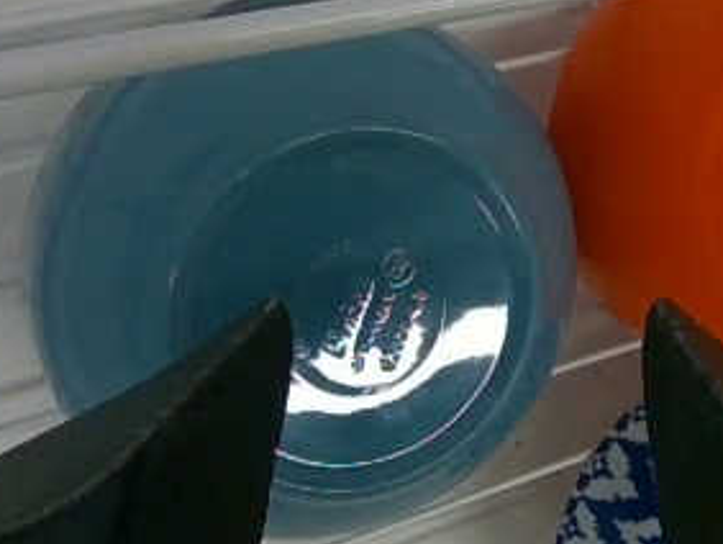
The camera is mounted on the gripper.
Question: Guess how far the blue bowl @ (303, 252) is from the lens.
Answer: Roughly 179 mm.

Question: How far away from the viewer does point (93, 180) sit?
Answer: Looks like 177 mm.

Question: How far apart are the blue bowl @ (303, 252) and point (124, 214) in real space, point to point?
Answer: Best guess: 31 mm.

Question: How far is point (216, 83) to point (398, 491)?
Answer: Around 84 mm, point to point.

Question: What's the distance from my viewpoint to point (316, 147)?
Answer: 177 mm.

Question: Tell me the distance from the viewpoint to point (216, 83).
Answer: 182 mm or so.

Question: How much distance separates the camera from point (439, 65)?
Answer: Approximately 193 mm.

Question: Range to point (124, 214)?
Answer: Close to 175 mm.

